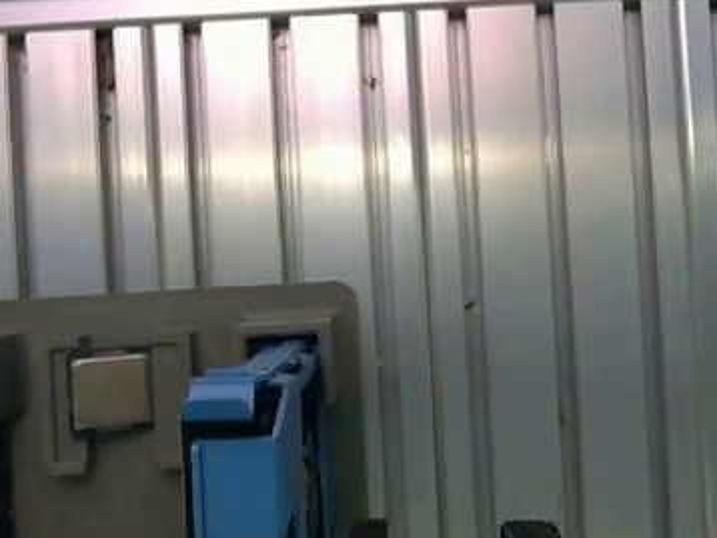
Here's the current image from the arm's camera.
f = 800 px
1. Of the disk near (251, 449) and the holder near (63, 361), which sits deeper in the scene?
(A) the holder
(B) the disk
(A)
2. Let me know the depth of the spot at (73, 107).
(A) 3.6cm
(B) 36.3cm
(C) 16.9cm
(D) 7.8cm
(B)
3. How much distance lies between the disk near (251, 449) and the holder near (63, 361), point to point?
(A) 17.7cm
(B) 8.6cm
(A)
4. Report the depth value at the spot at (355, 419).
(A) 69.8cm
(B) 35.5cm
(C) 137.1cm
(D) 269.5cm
(B)
